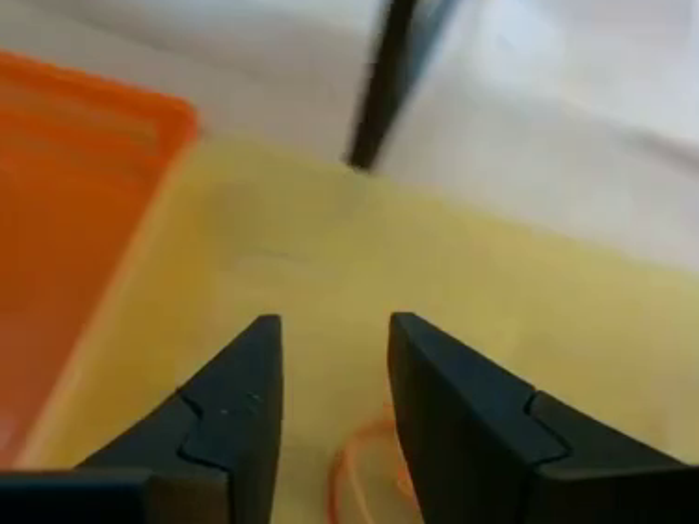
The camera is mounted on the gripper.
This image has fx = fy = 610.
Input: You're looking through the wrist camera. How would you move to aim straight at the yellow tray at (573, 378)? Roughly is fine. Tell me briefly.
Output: Go 0.09 m right and 0.06 m down.
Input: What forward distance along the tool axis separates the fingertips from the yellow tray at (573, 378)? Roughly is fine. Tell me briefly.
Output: 0.09 m ahead.
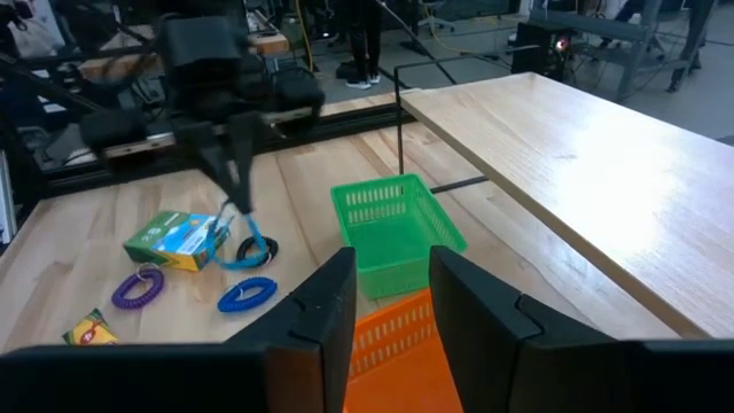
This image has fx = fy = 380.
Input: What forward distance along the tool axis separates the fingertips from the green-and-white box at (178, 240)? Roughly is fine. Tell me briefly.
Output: 0.30 m ahead.
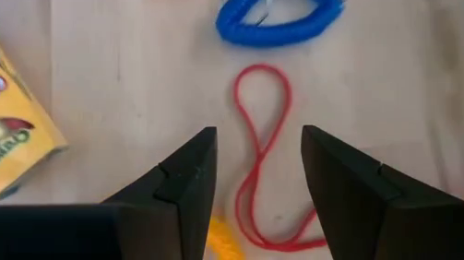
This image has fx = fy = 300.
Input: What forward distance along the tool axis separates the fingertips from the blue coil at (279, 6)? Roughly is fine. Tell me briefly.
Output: 0.06 m ahead.
